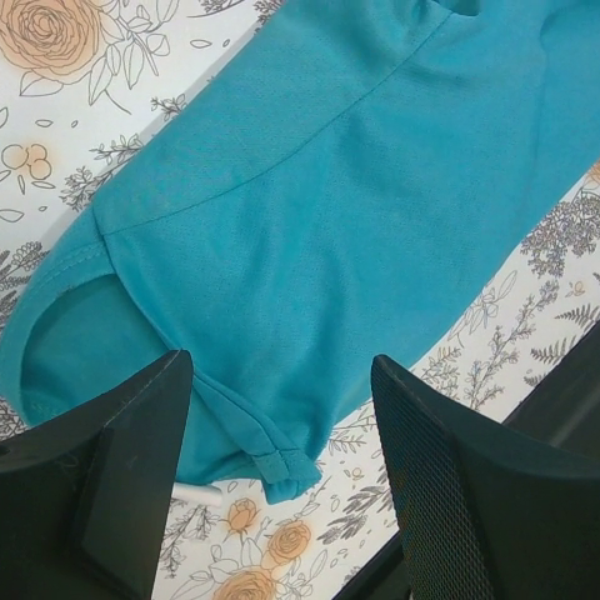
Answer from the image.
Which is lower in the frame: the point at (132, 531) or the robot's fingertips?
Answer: the point at (132, 531)
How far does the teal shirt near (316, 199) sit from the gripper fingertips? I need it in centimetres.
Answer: 9.7 centimetres
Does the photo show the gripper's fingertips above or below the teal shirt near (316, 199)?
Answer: below
